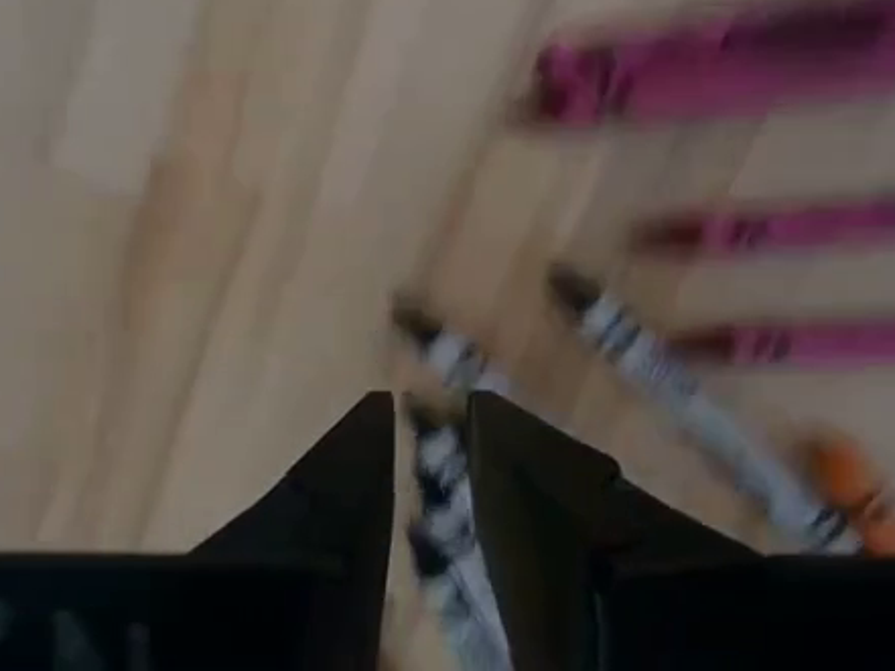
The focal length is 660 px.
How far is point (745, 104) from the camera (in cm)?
12.9
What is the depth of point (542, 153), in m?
0.14
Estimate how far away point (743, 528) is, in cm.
14.7
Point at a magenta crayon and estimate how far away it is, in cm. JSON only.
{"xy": [831, 45], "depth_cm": 12.2}
